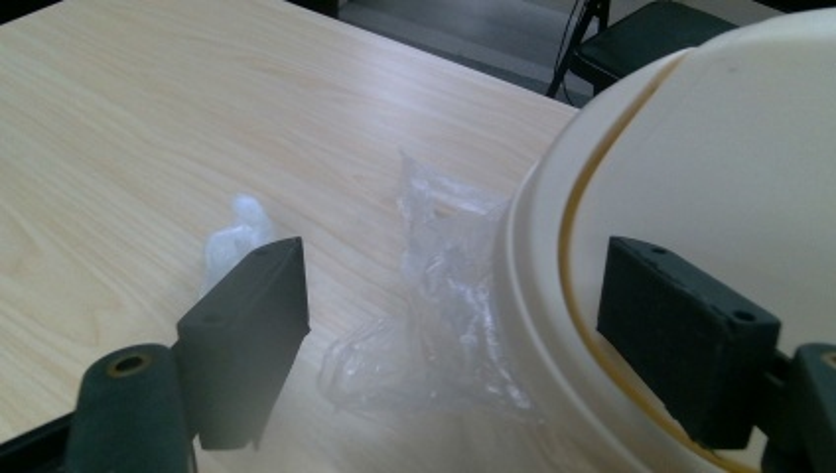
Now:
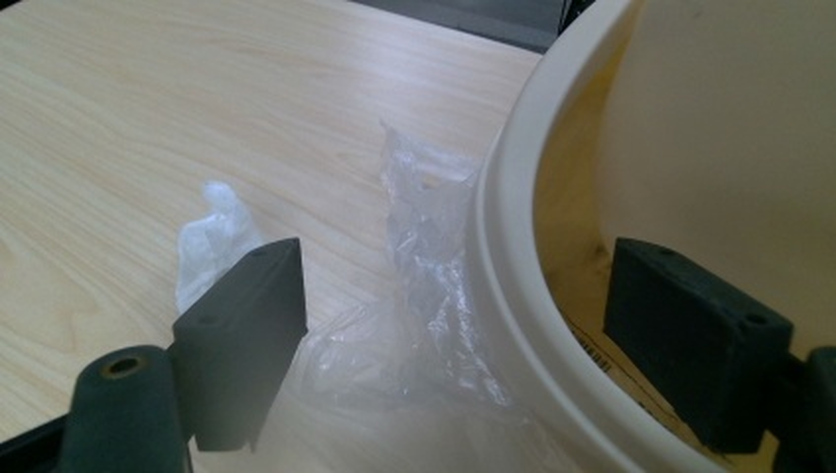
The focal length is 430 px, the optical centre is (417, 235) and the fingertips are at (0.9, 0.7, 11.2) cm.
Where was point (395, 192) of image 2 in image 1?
[409, 216]
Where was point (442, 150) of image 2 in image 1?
[454, 180]
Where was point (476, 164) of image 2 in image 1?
[483, 194]
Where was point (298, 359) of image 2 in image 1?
[324, 364]
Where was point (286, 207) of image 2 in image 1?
[303, 222]
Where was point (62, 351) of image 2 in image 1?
[85, 345]
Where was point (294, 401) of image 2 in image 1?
[323, 402]
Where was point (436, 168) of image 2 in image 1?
[447, 196]
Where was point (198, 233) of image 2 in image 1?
[224, 242]
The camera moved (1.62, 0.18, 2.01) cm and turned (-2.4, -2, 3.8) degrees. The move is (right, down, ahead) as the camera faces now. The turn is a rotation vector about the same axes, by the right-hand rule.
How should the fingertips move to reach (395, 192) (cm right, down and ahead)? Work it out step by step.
Match in image 1: (409, 216)
Lens distortion: small
Without the rotation = (409, 216) rotated by (2.4, 2, -3.8) degrees = (422, 198)
Parallax in x = 422 - 395 = 27 px
Pixels from centre = 422 - 417 = 5 px
Depth = (focal length * move right - pixels from centre * move ahead) / parallax = (430 * 1.62 - 5 * 2.01) / 27 = (696.6 - 10.05) / 27 = 686.55 / 27 = 25.4 cm
Right of the camera = (x - centre x) * depth / focal length = (395 - 417) * 25.4 / 430 = -1.3 cm
Down from the camera = (y - centre y) * depth / focal length = (192 - 235) * 25.4 / 430 = -2.5 cm
Offset = (right, down, depth) - fingertips = (-1.3, -2.5, 25.4) - (0.9, 0.7, 11.2) = (-2.2, -3.2, 14.2) cm
Would the fingertips close on that exact spot? no
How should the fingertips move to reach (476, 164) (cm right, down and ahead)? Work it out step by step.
Match in image 1: (483, 194)
Lens distortion: small
Without the rotation = (483, 194) rotated by (2.4, 2, -3.8) degrees = (495, 171)
Parallax in x = 495 - 476 = 19 px
Pixels from centre = 495 - 417 = 78 px
Depth = (focal length * move right - pixels from centre * move ahead) / parallax = (430 * 1.62 - 78 * 2.01) / 19 = (696.6 - 156.78) / 19 = 539.82 / 19 = 28.4 cm
Right of the camera = (x - centre x) * depth / focal length = (476 - 417) * 28.4 / 430 = 3.9 cm
Down from the camera = (y - centre y) * depth / focal length = (164 - 235) * 28.4 / 430 = -4.7 cm
Offset = (right, down, depth) - fingertips = (3.9, -4.7, 28.4) - (0.9, 0.7, 11.2) = (3.0, -5.4, 17.2) cm
Would the fingertips close on that exact spot? no
